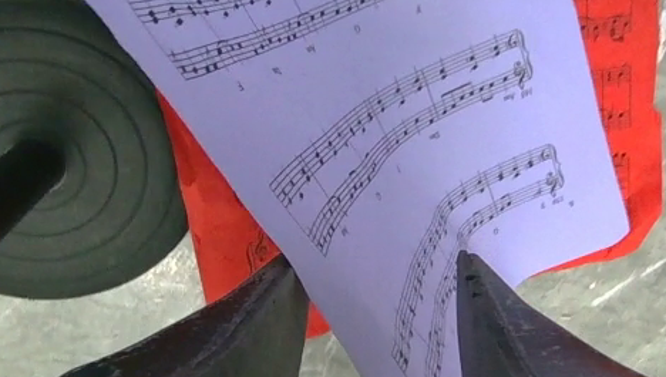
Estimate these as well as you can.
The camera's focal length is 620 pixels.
[request] So how far away from us is the spot at [403, 50] in this picture (cm)? Just the number.
[reply] 23.1
[request] So how far away from us is the spot at [555, 305] in this picture (cm)? Just the number.
[reply] 28.9
[request] So how far away from us is the spot at [614, 77] in this picture (cm)? Just the number.
[reply] 25.6
[request] So how far away from us is the spot at [143, 221] in this picture (cm)? Just the number.
[reply] 23.3
[request] So how far away from us is the spot at [101, 275] in this picture (cm)? Just the number.
[reply] 24.2
[request] So how far away from us is the spot at [382, 3] in this picture (cm)? Just the number.
[reply] 22.5
